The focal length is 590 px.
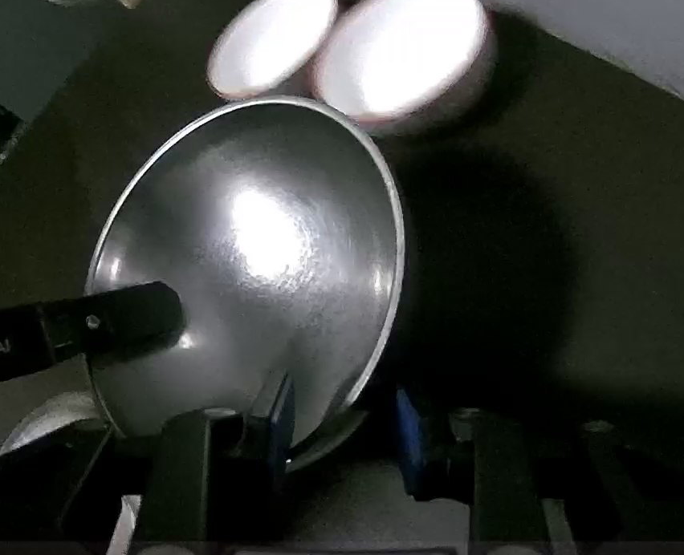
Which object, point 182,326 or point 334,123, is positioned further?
point 182,326

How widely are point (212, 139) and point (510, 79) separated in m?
0.134

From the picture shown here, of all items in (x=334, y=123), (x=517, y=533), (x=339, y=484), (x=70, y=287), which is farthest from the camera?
(x=70, y=287)

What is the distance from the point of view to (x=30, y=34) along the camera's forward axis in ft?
3.318

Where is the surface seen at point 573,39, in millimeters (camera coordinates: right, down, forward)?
(103, -105, 235)

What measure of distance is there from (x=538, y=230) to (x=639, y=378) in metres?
0.067

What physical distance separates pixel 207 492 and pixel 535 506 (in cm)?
4.2

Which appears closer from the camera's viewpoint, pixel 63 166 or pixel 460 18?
pixel 460 18

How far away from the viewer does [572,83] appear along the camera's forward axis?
224 millimetres

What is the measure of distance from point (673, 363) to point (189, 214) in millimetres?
168

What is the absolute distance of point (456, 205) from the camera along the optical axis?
0.765 ft

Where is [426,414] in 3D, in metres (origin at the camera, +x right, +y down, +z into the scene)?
(0.016, 0.025, 0.108)

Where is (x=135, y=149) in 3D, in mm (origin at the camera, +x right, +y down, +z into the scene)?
(-149, -91, 402)

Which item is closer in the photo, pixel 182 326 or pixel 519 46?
pixel 182 326

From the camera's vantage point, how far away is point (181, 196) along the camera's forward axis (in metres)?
0.200

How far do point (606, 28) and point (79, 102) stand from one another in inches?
18.79

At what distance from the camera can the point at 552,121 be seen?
0.733 ft

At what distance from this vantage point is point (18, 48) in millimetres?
1014

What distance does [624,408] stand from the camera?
16.7cm

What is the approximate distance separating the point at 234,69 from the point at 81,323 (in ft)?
0.636

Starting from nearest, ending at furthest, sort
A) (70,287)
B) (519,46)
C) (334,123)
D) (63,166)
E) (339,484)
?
1. (334,123)
2. (339,484)
3. (519,46)
4. (70,287)
5. (63,166)

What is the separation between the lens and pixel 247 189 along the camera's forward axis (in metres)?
0.194

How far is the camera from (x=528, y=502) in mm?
71
